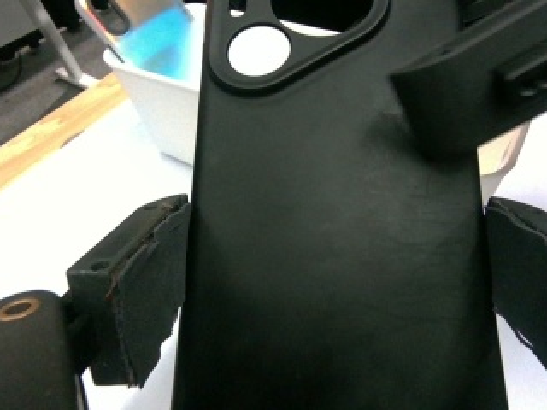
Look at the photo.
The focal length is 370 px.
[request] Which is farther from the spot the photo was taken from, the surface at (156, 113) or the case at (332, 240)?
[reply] The surface at (156, 113)
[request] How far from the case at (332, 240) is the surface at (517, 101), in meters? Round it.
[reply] 0.05m
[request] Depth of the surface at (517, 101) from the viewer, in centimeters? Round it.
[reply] 8cm
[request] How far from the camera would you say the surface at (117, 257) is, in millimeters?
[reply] 66mm
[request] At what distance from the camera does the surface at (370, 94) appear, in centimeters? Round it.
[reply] 9cm
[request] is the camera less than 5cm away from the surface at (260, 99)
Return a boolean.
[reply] False
